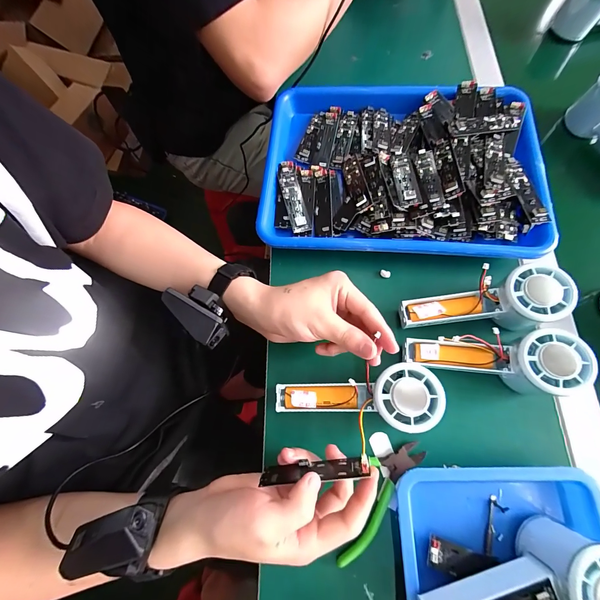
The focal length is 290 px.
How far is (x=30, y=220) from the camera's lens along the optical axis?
264 mm

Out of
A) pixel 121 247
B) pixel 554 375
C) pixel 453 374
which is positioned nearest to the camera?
pixel 554 375

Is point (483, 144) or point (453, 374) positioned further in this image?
point (483, 144)

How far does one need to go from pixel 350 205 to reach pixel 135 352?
312 millimetres

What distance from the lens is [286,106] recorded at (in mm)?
424

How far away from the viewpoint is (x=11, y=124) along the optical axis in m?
0.232

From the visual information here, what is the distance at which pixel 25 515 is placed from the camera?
278 millimetres

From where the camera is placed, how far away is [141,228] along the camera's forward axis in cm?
34.2

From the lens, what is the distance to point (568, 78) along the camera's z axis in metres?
0.518

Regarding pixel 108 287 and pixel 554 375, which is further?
pixel 108 287

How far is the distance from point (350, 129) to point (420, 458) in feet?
1.359

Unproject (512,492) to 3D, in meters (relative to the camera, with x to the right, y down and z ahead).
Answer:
(0.197, 0.178, 0.271)

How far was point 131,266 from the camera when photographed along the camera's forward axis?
34.8 centimetres

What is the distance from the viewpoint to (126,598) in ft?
3.512

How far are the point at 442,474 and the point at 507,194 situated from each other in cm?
30.7

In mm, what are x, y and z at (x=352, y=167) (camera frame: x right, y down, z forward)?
(68, -170, 376)

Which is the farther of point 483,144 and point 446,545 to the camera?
point 483,144

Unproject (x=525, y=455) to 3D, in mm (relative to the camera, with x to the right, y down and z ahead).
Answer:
(220, 152, 287)

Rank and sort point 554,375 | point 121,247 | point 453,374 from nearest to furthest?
point 554,375
point 453,374
point 121,247

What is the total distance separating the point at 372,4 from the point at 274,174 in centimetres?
51.0

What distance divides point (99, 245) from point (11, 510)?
0.278 m

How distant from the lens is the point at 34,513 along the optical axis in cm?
28.1

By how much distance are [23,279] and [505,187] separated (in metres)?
0.492
